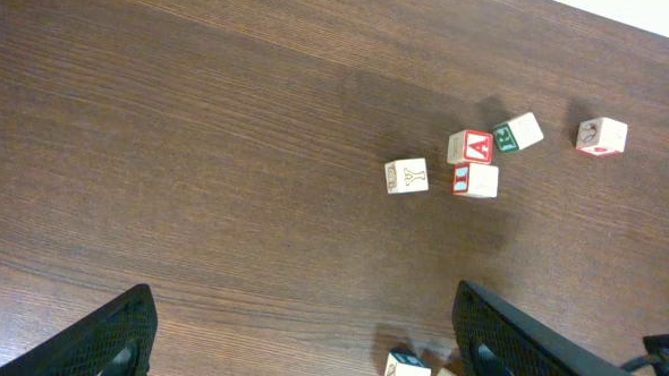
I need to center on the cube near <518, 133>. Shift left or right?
right
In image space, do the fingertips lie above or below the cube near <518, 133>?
Below
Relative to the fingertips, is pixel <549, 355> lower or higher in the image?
Lower
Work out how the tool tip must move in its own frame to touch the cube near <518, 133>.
Right by 21.2 centimeters, down by 5.3 centimeters and forward by 27.6 centimeters
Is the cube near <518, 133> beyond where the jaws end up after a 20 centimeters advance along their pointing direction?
Yes
